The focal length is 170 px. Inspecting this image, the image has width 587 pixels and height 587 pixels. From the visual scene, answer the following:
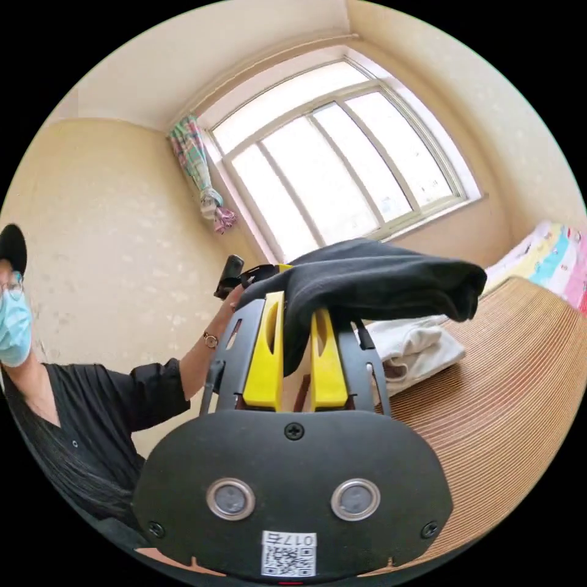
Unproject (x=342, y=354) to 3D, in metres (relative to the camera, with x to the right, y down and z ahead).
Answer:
(0.023, 0.025, 0.075)

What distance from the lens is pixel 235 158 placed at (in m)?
1.082

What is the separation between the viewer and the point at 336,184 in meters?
0.981

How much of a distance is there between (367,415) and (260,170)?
1.472 metres

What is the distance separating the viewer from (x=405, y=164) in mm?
799

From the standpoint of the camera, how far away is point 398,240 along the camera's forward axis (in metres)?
0.872

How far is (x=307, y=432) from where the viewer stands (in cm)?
4.3

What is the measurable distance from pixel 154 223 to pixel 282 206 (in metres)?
0.877

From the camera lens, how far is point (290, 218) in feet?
3.727

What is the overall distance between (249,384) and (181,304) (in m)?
0.991

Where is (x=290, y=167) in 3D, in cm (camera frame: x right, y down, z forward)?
(-2.4, -95.3, 101.6)

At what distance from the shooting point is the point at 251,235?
114.4 cm

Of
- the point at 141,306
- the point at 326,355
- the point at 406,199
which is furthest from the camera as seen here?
the point at 406,199

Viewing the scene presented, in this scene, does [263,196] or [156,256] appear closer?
[156,256]

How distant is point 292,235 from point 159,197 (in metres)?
1.004

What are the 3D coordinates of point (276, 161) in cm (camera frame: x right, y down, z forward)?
(-12.5, -102.7, 102.0)

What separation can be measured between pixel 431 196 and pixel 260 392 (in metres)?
1.443

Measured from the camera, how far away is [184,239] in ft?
3.176

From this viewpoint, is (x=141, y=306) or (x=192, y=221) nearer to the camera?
(x=141, y=306)

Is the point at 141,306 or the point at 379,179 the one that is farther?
the point at 379,179

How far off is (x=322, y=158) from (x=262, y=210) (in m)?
0.585

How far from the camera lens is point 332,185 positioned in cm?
99.0

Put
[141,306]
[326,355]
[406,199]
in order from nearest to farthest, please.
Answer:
[326,355], [141,306], [406,199]
